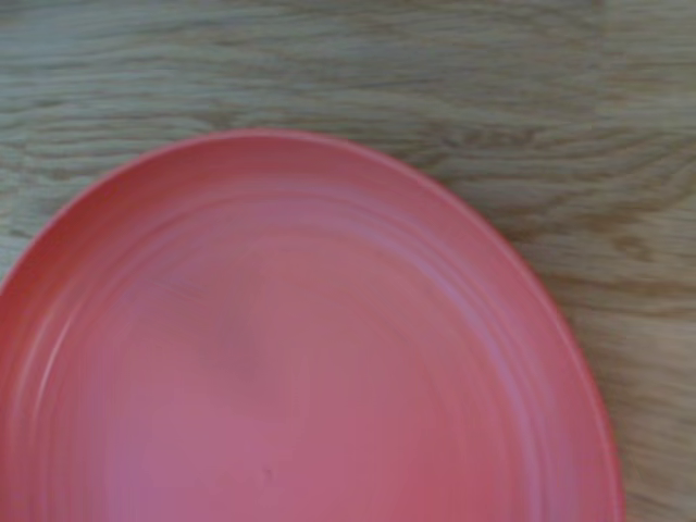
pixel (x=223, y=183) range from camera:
20cm
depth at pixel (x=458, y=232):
18cm
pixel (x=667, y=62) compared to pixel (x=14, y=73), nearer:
Pixel (x=667, y=62)
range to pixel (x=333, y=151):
19cm
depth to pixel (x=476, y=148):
20cm
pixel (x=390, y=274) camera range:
19cm
